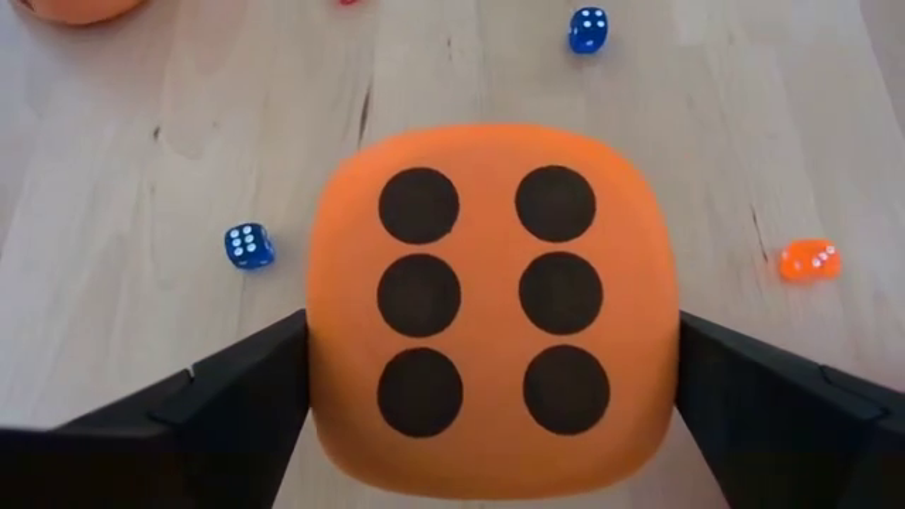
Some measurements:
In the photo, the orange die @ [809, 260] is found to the right of the gripper.
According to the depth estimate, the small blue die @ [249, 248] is 16.8 centimeters from the camera.
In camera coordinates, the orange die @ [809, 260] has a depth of 17.5 centimeters.
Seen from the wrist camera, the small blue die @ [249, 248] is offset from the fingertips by 8.4 centimeters to the left.
